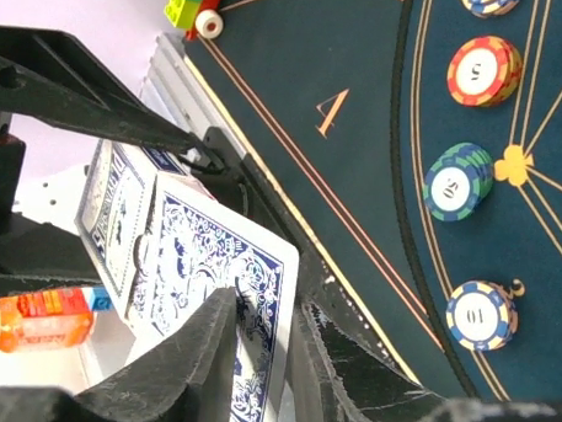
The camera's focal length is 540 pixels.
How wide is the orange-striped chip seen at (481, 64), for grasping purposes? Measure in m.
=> 0.038 meters
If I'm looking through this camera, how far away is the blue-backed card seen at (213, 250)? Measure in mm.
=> 166 millimeters
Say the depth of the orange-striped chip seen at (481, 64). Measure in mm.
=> 314 millimeters
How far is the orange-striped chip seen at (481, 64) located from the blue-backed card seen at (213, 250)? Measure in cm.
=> 23.2 centimeters
